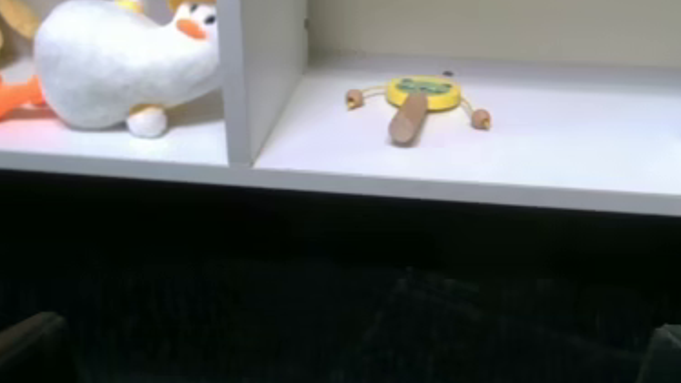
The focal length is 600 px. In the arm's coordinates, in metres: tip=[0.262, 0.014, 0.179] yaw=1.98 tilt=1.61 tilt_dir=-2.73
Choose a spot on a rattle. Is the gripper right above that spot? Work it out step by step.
Rattle: at (414, 104)
Spot straight below the gripper: below the picture
Error right in the picture ≈ 0.030 m
Error up in the picture ≈ 0.276 m
Picture right, in the arm's axes = (cos(yaw), sin(yaw)) = (cos(1.98), sin(1.98)) = (-0.398, 0.917)
Picture up, in the arm's axes = (-sin(yaw), cos(yaw)) = (-0.917, -0.398)
Move = error right × picture right + error up × picture up = 0.030 × (-0.398, 0.917) + 0.276 × (-0.917, -0.398) = (-0.265, -0.082) m
Goal = tip + move = (0.262, 0.014) + (-0.265, -0.082) = (-0.003, -0.068) m
Distance to move = √((-0.265)² + (-0.082)²) = 0.277 m
Lined up (within 0.02 m)? 0.277 ≥ 0.02, so no
